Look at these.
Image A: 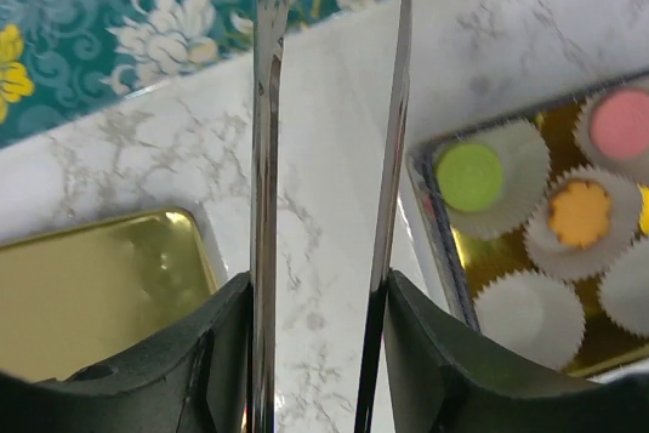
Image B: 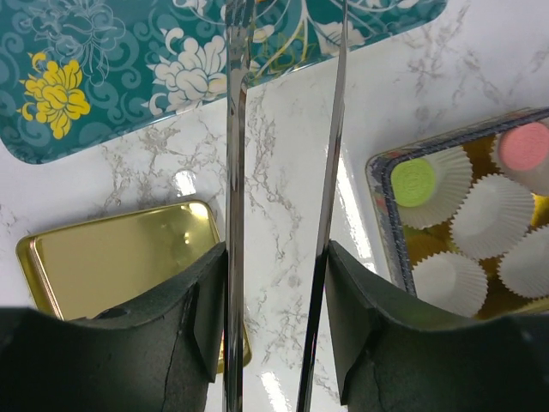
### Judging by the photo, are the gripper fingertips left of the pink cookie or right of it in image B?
Left

